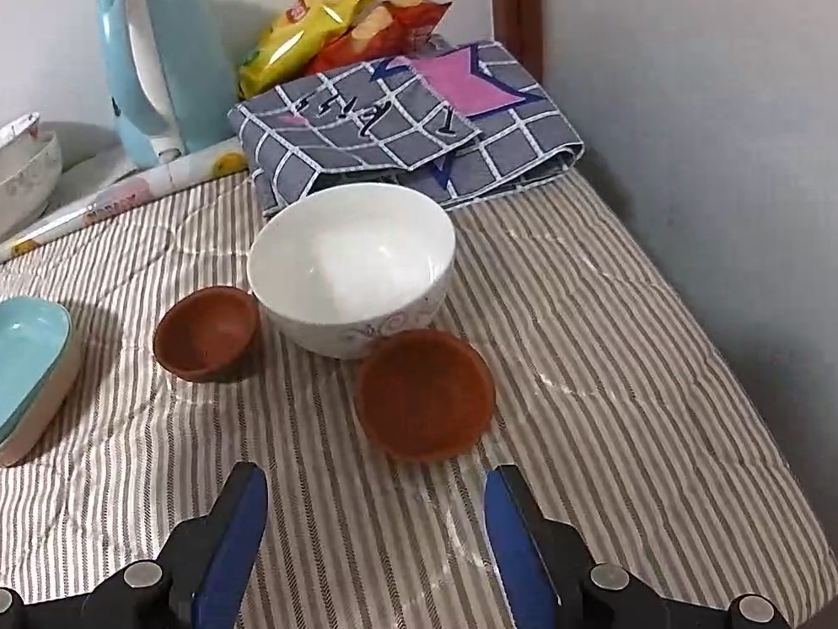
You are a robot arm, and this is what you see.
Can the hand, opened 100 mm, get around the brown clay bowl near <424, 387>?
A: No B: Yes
B
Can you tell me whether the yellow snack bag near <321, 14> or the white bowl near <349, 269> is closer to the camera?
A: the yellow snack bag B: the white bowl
B
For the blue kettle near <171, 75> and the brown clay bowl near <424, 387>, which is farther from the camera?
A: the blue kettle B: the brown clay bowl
A
